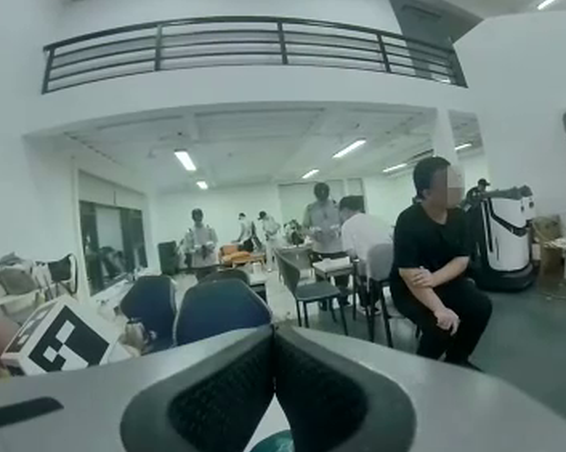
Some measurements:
When pixel (132,140) and pixel (406,194) are compared by distance to the camera, the closer is pixel (132,140).
From pixel (406,194) to pixel (324,4) it is 6.75 m.
Seen from the camera, pixel (130,116) lies at a depth of 2.32 m.
